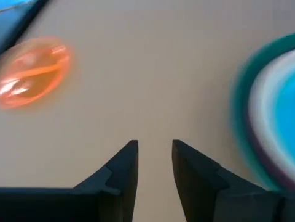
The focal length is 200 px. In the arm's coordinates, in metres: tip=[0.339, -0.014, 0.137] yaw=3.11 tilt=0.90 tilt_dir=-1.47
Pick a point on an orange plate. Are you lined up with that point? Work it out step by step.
Orange plate: at (32, 72)
Going straight down, the gripper lands at: (165, 194)
Offset right in the image ≈ -0.231 m
Offset up in the image ≈ 0.216 m
Image right, in the arm's axes = (cos(yaw), sin(yaw)) = (cos(3.11), sin(3.11)) = (-1.000, 0.032)
Image up, in the arm's axes = (-sin(yaw), cos(yaw)) = (-0.032, -1.000)
Move = offset right · image right + offset up · image up = -0.231 · (-1.000, 0.032) + 0.216 · (-0.032, -1.000) = (0.224, -0.223) m
New position = tip + move = (0.339, -0.014) + (0.224, -0.223) = (0.563, -0.237) m
Distance to move = √(0.224² + (-0.223)²) = 0.316 m
Lined up (within 0.02 m)? 0.316 ≥ 0.02, so no
